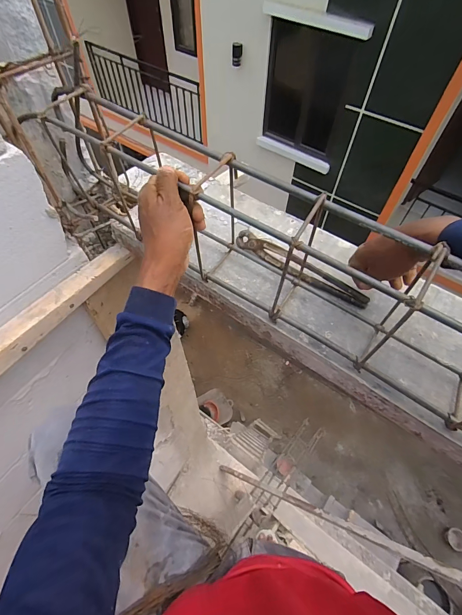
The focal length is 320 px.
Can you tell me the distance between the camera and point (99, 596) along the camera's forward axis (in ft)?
0.78

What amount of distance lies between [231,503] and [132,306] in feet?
8.06

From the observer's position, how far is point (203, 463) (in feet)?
8.07

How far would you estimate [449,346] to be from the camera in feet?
1.57

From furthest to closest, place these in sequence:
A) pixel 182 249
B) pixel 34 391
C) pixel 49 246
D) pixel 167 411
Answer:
pixel 167 411 → pixel 34 391 → pixel 49 246 → pixel 182 249

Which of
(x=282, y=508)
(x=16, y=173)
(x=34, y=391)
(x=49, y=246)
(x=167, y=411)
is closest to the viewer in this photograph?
(x=16, y=173)

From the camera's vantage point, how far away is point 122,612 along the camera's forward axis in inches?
16.08

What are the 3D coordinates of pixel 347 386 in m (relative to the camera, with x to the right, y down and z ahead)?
(0.175, 0.118, 0.480)

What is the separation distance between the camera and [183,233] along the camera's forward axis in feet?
1.17

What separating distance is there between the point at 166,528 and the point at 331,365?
0.35 meters

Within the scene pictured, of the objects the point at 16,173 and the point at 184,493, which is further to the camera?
the point at 184,493

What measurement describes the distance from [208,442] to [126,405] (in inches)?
92.78

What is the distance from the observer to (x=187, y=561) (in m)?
0.48

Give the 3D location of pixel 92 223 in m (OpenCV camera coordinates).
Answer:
(-0.303, -0.184, 0.700)

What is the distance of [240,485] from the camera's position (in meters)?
2.27

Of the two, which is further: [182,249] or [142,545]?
[142,545]

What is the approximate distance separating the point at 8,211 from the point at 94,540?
431 mm

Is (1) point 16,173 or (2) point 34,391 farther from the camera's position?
(2) point 34,391

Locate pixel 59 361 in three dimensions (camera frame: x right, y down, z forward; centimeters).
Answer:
(-38.0, 11.9, 70.6)

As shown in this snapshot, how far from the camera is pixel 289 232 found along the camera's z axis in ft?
2.01

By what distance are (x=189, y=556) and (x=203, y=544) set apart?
59 mm

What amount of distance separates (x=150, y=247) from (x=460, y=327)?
311mm

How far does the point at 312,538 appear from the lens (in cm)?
222.9
